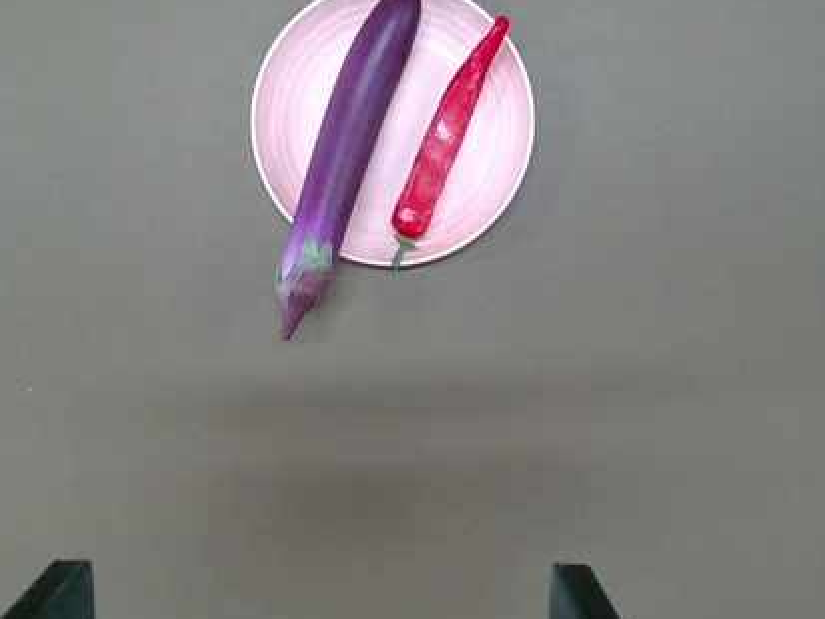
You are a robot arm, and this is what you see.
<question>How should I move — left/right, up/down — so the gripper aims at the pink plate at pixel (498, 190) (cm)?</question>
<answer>right by 9.6, up by 9.7</answer>
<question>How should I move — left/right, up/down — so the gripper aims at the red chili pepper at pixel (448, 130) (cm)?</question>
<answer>right by 6.0, up by 13.6</answer>
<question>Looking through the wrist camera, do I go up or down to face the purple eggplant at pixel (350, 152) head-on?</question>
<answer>up</answer>
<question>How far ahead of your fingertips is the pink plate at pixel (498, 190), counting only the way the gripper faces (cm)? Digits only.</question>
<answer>38.5</answer>
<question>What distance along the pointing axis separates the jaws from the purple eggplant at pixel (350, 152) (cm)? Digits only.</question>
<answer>36.1</answer>
